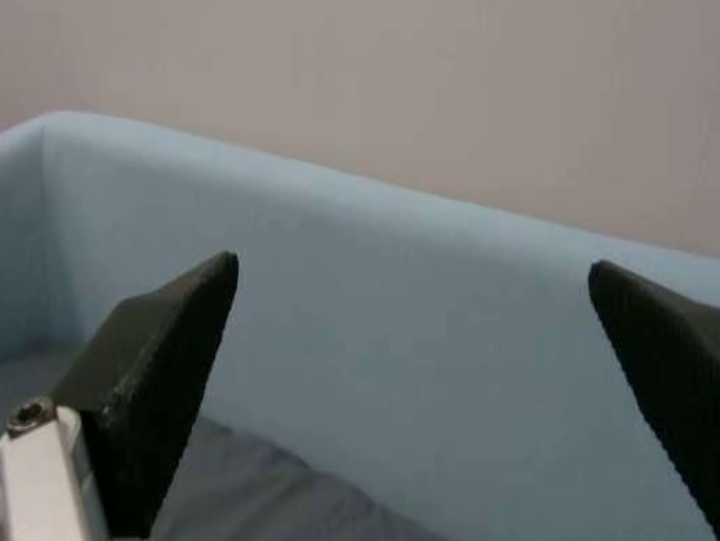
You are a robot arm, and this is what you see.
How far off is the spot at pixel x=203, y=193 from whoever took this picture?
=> 784 millimeters.
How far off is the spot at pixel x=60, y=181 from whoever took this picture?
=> 925 millimeters.
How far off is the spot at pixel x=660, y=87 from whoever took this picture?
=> 610 millimeters.
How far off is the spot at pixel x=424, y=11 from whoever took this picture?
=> 704 millimeters.
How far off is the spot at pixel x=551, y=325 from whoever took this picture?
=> 597 millimeters.
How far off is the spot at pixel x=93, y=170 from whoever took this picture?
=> 881 millimeters.
